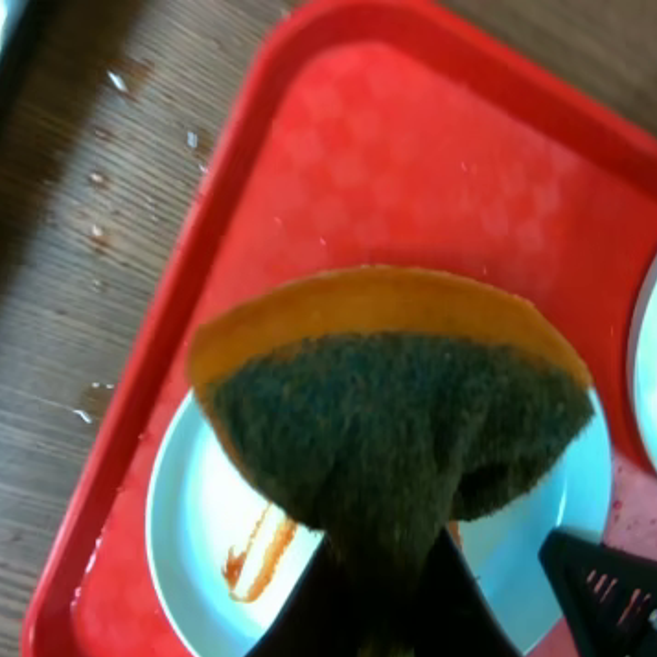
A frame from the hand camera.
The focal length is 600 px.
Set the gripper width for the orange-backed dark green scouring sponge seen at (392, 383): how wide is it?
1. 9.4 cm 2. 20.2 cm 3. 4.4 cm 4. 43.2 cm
3. 4.4 cm
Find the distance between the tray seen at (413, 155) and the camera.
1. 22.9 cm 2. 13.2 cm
1. 22.9 cm
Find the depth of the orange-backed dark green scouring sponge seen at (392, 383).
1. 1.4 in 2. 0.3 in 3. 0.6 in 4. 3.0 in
4. 3.0 in
